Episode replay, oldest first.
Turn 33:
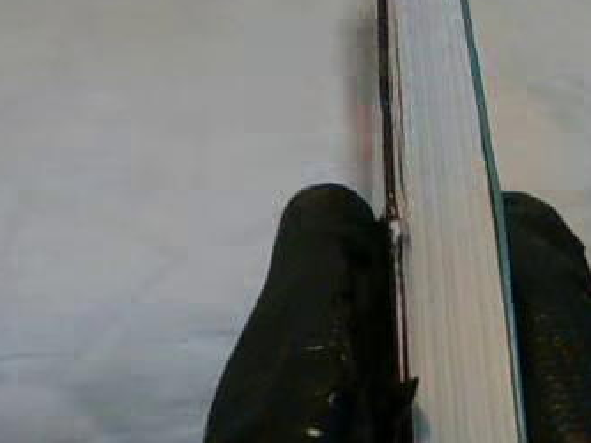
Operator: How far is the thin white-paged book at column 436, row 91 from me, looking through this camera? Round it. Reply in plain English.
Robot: Its depth is about 3 in.
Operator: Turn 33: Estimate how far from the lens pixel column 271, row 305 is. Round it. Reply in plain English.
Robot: The depth is 3 in.
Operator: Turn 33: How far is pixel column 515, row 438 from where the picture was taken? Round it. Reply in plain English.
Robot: It's about 2 in away.
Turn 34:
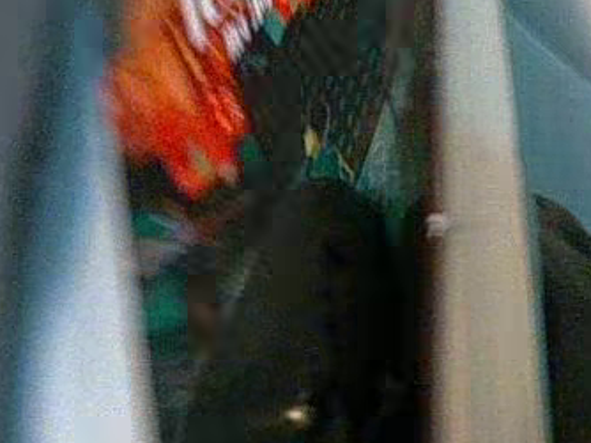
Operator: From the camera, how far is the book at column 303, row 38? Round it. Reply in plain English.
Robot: Around 5 in.
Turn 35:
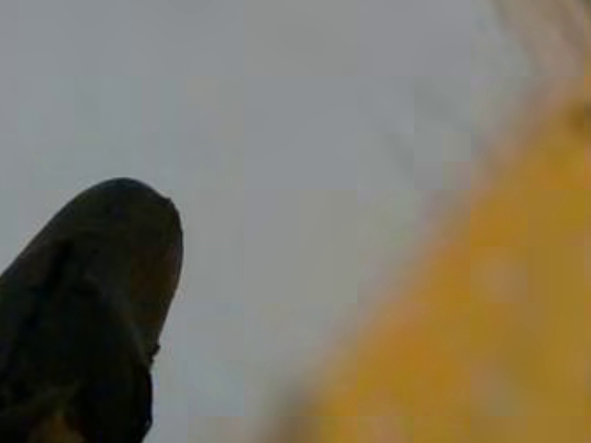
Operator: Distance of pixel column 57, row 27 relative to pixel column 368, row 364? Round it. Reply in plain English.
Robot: They're about 6 in apart.
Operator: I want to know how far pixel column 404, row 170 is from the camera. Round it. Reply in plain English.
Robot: It's 8 in away.
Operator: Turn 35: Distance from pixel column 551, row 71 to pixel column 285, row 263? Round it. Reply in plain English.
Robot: About 4 in, straight-line.
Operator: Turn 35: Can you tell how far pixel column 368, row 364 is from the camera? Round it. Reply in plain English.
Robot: I'd say 7 in.
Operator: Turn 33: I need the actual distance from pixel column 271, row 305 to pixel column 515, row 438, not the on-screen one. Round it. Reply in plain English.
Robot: Around 1 in, point to point.
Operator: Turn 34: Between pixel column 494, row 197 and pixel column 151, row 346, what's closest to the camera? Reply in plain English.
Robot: That's pixel column 494, row 197.
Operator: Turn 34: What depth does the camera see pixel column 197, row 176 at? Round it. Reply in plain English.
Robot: Approximately 6 in.
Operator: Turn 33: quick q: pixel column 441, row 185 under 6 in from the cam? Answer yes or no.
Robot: yes
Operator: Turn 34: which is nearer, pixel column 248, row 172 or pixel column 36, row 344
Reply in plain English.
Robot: Pretty sure it's pixel column 248, row 172.
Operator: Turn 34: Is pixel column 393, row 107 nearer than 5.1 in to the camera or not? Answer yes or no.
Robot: yes
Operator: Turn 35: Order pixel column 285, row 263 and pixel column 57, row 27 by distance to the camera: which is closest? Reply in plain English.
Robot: Pixel column 285, row 263, by the look of it.
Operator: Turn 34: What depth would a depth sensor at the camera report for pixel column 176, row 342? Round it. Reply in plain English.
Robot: Somewhere near 6 in.
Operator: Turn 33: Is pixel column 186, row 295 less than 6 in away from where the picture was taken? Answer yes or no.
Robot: no
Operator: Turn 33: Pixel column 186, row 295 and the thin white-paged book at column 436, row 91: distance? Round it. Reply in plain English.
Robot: Close to 11 in.
